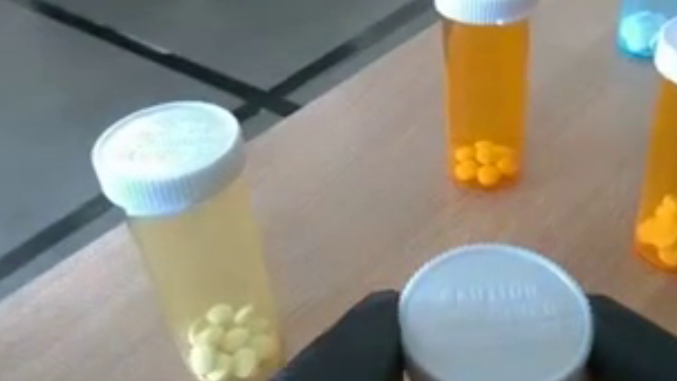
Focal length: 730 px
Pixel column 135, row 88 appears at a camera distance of two thousand two hundred sixty-two millimetres.
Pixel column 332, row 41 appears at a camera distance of two thousand three hundred seventy-four millimetres.
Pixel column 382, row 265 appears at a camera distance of one hundred ninety-six millimetres.
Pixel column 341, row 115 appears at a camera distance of two hundred fifty-seven millimetres.
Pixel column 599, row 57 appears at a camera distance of two hundred sixty-eight millimetres.
